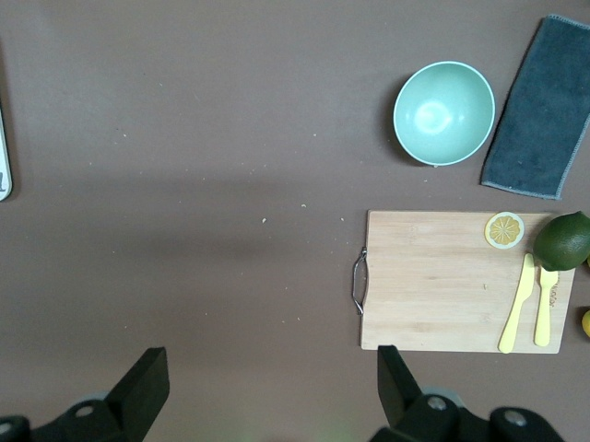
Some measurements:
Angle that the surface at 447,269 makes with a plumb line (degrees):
90
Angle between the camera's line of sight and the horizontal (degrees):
77
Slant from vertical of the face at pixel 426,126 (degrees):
85
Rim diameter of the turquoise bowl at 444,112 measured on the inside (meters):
0.124
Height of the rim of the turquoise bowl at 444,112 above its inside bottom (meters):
0.039
